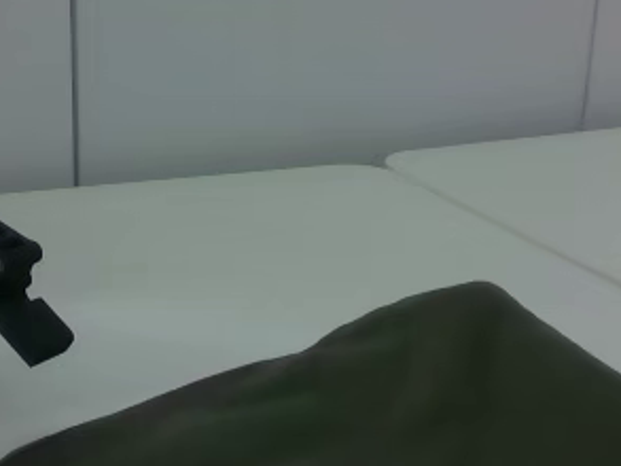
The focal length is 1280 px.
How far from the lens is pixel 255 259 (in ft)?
2.19

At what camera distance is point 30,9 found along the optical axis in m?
0.75

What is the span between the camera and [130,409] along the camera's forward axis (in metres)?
0.49

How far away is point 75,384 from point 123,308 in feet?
0.28

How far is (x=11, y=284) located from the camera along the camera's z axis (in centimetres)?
39.4

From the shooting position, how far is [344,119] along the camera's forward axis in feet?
2.88

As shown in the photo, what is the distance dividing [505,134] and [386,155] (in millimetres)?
99

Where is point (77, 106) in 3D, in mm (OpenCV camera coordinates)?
(-144, -78, 783)

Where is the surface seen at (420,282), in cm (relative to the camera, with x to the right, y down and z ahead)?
(5.5, 2.5, 65.0)

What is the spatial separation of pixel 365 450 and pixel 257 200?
12.86 inches

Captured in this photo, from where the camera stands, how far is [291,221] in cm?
73.3

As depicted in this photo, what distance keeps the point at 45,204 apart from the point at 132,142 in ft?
0.30

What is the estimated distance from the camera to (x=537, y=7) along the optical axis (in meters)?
0.92

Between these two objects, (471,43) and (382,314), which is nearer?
(382,314)

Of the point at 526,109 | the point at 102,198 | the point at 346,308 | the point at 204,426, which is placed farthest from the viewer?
the point at 526,109

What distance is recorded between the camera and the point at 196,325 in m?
0.58

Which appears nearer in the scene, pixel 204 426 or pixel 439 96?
pixel 204 426

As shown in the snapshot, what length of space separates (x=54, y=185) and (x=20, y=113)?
51 mm

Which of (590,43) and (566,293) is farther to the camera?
(590,43)

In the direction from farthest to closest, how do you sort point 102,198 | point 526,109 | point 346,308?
point 526,109
point 102,198
point 346,308

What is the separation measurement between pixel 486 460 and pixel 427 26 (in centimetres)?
47.5

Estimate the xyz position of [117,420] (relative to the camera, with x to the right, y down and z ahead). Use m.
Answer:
(-0.072, 0.070, 0.475)

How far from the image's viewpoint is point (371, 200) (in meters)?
0.78
